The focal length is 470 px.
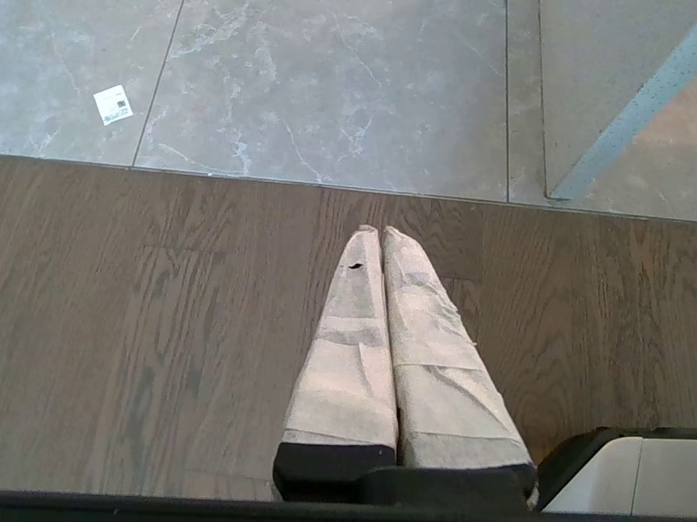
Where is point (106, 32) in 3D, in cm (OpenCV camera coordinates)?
(-46.4, -43.9, 88.7)

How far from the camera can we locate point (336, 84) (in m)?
0.853

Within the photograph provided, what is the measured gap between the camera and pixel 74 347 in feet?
2.226

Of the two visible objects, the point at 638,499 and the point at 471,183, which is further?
the point at 471,183

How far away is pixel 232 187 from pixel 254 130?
11.7 centimetres

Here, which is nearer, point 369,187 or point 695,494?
point 695,494

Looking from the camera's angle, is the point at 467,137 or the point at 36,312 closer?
the point at 36,312

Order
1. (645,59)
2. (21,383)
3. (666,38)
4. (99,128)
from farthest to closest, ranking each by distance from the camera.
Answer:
(99,128), (21,383), (645,59), (666,38)

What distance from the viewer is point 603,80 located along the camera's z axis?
621 mm

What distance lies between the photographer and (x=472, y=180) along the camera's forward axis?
789 mm

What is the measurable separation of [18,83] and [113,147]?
0.797 feet

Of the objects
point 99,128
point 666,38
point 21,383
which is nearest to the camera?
point 666,38

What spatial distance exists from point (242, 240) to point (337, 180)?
18.5 centimetres

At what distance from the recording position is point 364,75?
862mm

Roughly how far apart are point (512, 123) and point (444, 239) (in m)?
0.258

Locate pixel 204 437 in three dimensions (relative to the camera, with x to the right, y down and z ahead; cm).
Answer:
(-20.0, 24.5, 64.1)

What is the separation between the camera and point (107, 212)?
0.755 meters

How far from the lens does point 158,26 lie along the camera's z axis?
2.937ft

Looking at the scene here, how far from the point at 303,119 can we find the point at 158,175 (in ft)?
0.871

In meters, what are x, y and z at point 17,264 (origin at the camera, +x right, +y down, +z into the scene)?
(-0.521, 0.006, 0.720)

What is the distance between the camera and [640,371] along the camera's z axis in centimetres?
68.8

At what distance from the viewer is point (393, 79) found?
85.9cm

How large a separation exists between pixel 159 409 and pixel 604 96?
73.0cm
